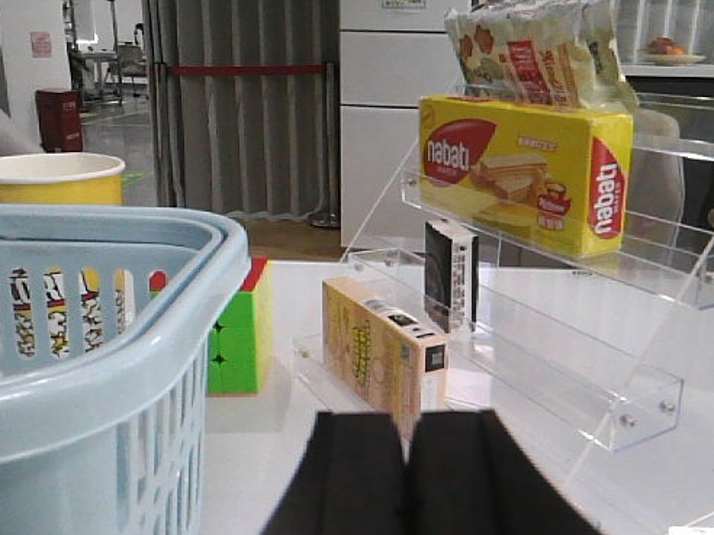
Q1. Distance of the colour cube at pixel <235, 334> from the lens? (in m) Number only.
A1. 0.570

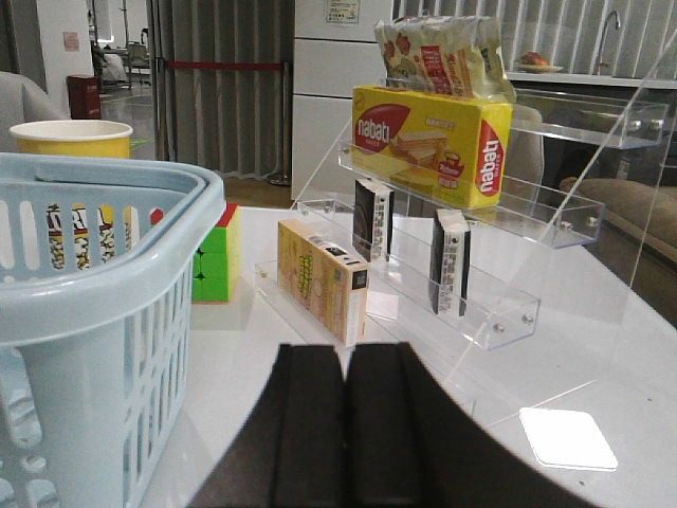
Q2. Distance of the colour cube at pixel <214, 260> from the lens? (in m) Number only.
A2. 0.562

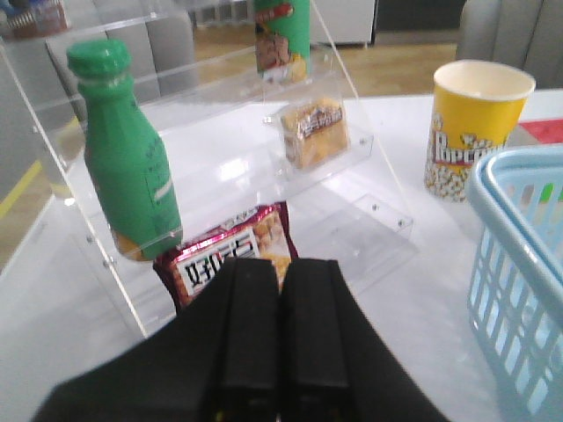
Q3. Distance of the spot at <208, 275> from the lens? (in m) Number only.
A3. 0.397

